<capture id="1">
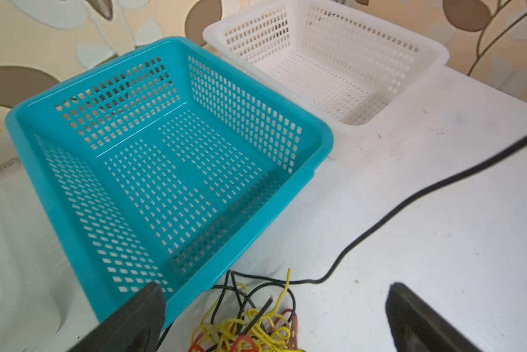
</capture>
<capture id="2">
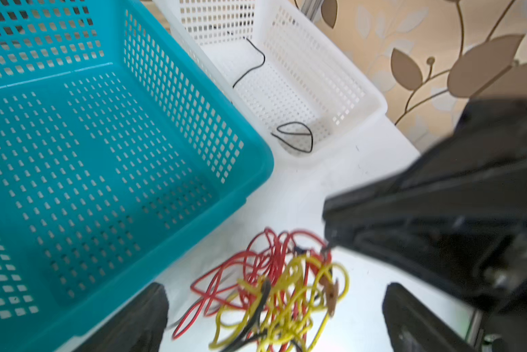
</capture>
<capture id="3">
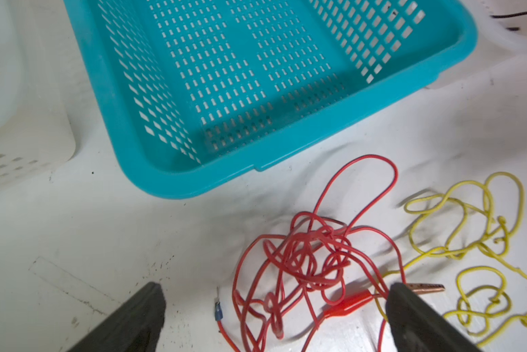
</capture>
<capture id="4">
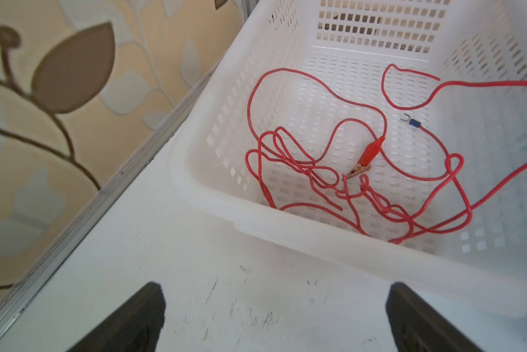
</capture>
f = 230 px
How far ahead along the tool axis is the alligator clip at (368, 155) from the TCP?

The approach-axis offset between the TCP and the alligator clip at (368, 155) is 16.8 centimetres.

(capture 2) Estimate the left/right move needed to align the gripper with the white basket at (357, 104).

The lateral move that lines the hand up with the white basket at (357, 104) is 15.5 centimetres right.

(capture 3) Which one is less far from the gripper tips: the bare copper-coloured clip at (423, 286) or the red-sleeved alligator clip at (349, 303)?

Weighing the bare copper-coloured clip at (423, 286) against the red-sleeved alligator clip at (349, 303), the one closer to the hand is the red-sleeved alligator clip.

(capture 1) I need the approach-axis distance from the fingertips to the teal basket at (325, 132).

The along-axis distance from the fingertips to the teal basket at (325, 132) works out to 18.7 centimetres.

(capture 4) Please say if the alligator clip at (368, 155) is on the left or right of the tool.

To line up with the alligator clip at (368, 155), the gripper must shift right.

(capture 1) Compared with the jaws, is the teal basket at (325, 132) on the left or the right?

To grasp the teal basket at (325, 132), the jaws have to slide right.

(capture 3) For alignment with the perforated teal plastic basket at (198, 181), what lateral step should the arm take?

The TCP must translate sideways to align with the perforated teal plastic basket at (198, 181), by 3.9 centimetres left.

